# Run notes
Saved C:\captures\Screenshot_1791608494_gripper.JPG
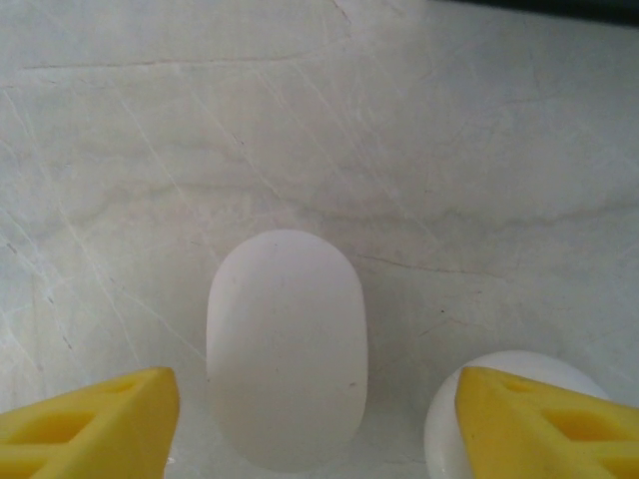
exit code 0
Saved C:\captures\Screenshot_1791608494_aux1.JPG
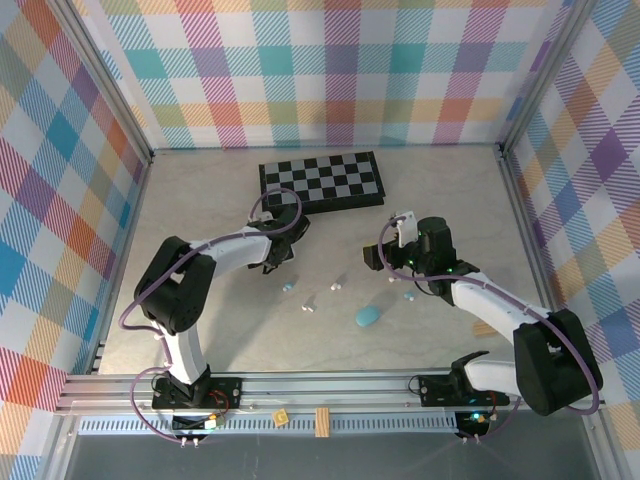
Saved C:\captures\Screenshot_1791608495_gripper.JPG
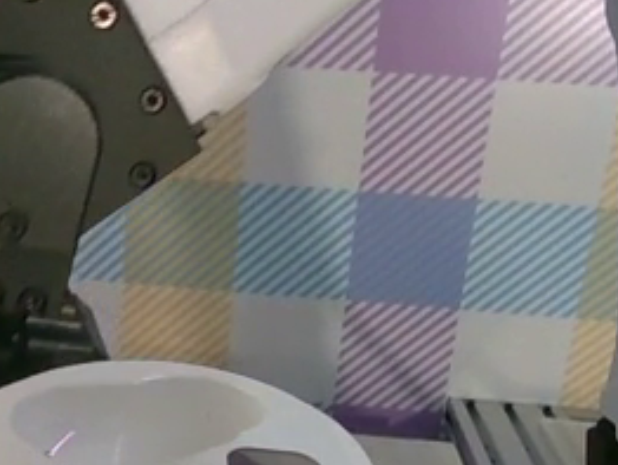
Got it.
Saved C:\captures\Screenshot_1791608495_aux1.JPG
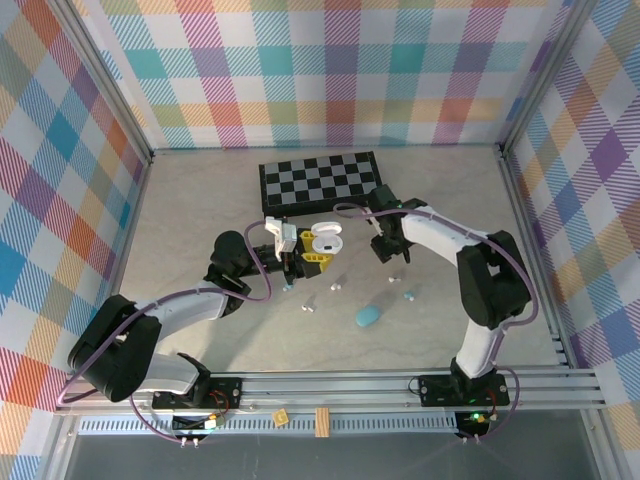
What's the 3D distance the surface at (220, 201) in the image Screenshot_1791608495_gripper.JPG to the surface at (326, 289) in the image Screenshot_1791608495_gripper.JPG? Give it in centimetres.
Roughly 10.8 cm
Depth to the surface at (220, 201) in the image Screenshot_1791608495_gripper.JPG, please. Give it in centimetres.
Roughly 71.1 cm
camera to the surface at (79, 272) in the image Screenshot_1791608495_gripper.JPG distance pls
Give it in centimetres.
Roughly 71.8 cm
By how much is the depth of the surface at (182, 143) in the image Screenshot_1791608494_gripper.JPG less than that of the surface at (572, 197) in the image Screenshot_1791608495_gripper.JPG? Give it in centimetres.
59.4 cm
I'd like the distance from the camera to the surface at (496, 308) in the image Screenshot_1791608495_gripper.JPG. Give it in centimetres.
Roughly 74.6 cm
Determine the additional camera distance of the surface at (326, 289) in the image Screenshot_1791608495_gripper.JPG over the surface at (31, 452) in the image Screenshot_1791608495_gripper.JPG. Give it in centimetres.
Roughly 66.0 cm
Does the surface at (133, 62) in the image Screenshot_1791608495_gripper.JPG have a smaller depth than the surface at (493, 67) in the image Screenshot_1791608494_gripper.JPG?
No
